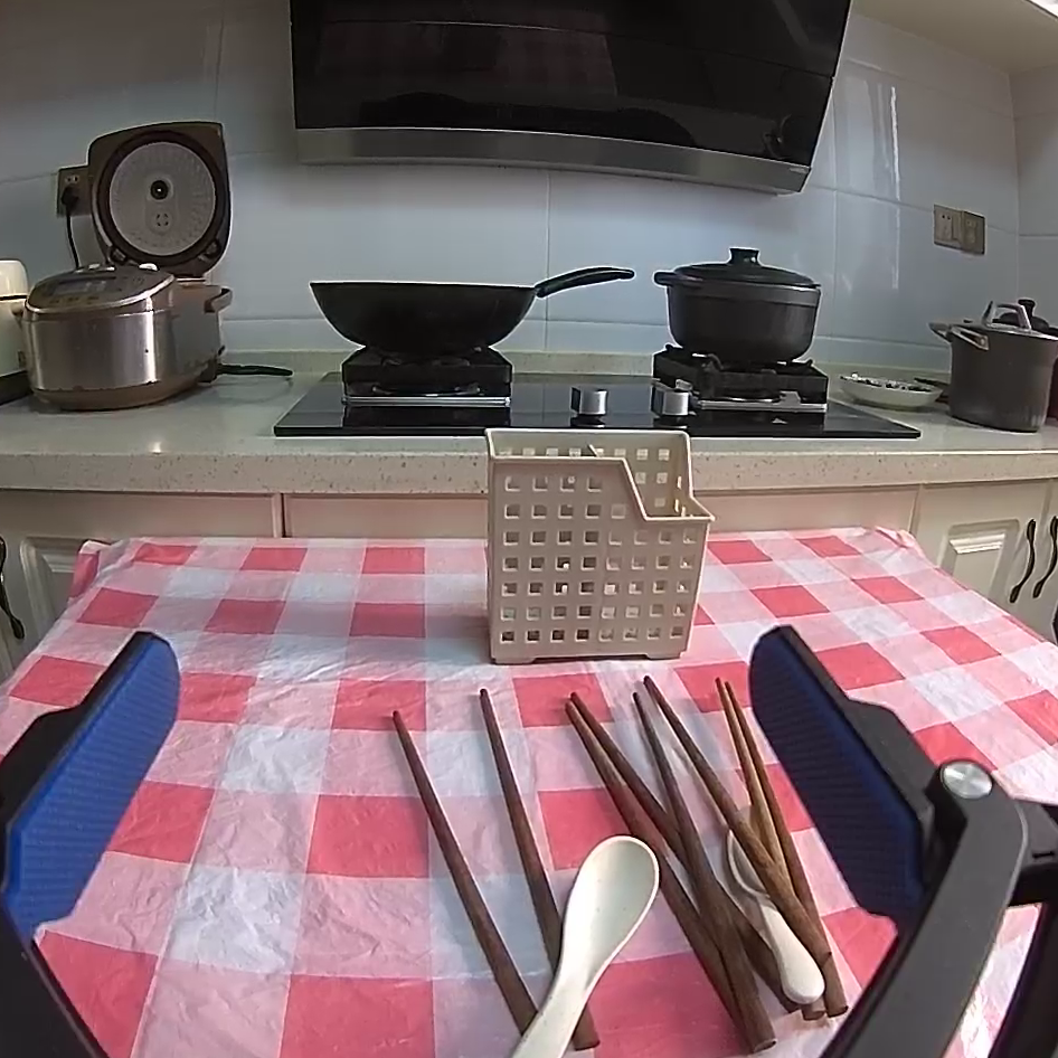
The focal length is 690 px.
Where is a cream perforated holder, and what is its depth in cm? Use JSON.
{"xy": [587, 565], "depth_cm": 43.9}
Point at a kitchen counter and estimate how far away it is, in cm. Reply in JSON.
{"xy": [134, 436], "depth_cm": 69.5}
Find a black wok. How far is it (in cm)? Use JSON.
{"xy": [425, 319], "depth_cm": 83.1}
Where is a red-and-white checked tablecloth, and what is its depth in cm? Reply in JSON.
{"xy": [268, 917], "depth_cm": 23.5}
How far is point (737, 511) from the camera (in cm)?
68.9
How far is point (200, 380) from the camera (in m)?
0.997
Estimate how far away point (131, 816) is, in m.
0.283
